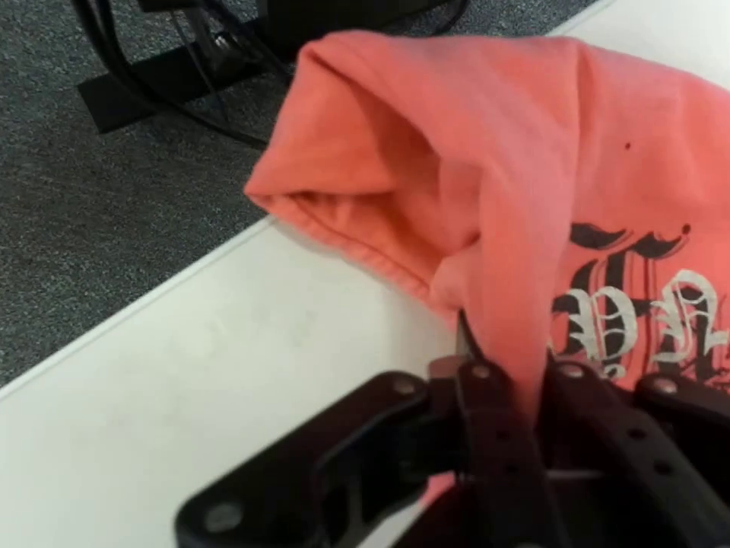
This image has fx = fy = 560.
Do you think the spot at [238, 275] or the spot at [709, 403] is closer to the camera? spot at [709, 403]
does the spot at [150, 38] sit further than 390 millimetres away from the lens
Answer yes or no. yes
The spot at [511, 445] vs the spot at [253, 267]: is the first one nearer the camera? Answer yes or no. yes
